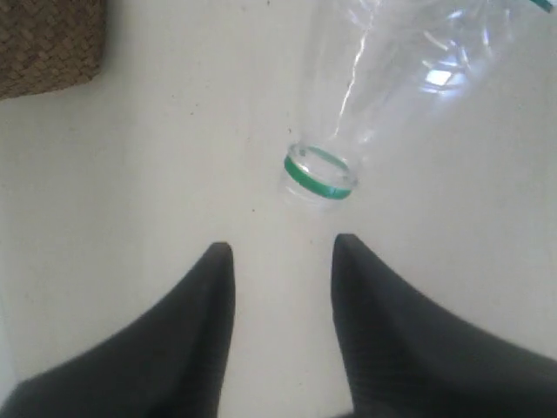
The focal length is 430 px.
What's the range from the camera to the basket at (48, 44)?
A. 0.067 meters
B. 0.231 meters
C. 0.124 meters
B.
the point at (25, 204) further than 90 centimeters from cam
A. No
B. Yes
A.
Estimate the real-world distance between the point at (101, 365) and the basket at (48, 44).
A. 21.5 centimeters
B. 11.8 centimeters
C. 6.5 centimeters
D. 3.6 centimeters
A.
